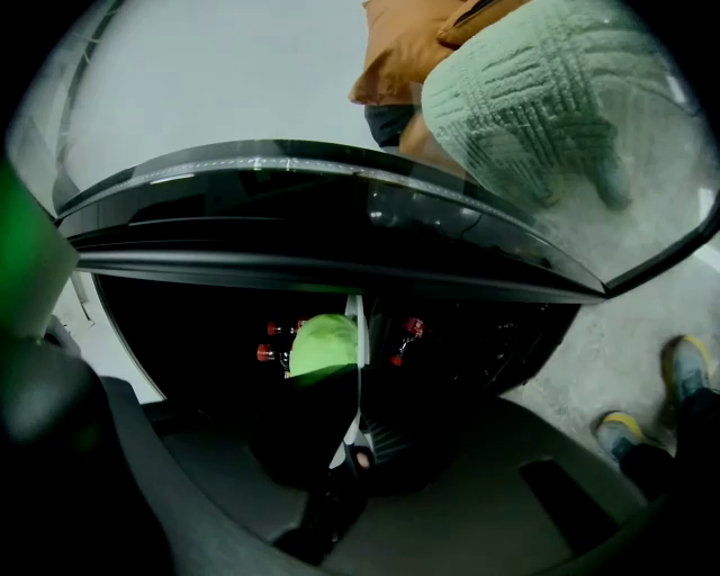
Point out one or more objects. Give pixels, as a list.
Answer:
- cabbage (325,343)

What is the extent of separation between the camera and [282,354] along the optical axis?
0.261 m

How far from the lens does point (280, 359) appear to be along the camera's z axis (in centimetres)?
26.1
